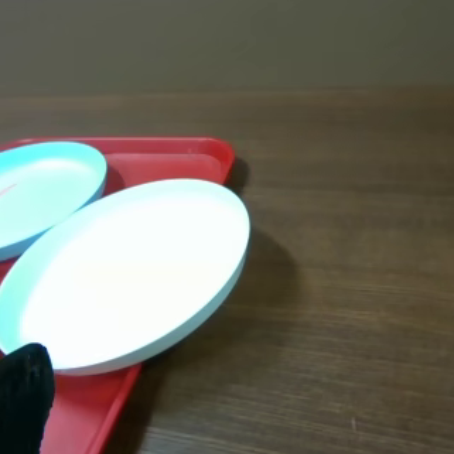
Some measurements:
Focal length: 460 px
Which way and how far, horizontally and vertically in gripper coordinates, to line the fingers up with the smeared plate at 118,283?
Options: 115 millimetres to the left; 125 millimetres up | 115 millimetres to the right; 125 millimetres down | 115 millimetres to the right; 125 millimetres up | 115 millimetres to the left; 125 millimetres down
115 millimetres to the left; 125 millimetres down
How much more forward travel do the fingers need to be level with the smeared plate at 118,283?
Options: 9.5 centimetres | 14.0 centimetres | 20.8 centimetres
20.8 centimetres
